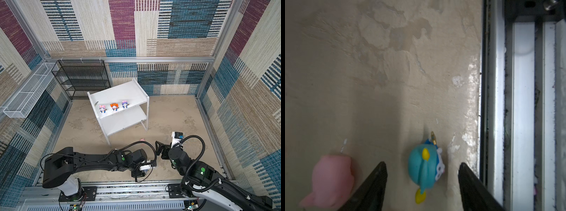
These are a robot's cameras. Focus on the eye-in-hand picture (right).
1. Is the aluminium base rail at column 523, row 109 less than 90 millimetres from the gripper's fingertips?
No
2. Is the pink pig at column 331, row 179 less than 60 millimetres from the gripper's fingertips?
No
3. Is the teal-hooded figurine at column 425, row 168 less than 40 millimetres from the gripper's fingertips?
Yes
